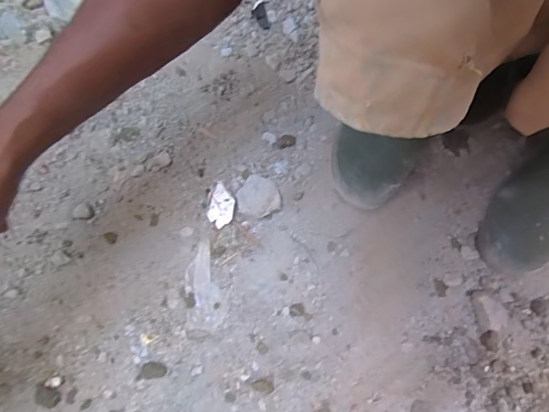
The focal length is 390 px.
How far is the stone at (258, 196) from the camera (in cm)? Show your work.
Edge pixels: (235, 196), (281, 196)
True size ≈ 6.0 cm
Apparent size = 281 - 235 = 46 px
Depth = focal length × true size / apparent size = 390 × 6.0 / 46 = 50.9 cm
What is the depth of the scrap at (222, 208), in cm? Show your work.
Edge pixels: (223, 183), (216, 229)
True size ≈ 6.0 cm
Apparent size = √((223 - 216)² + (229 - 183)²) = 47 px
Depth = focal length × true size / apparent size = 390 × 6.0 / 47 = 49.8 cm
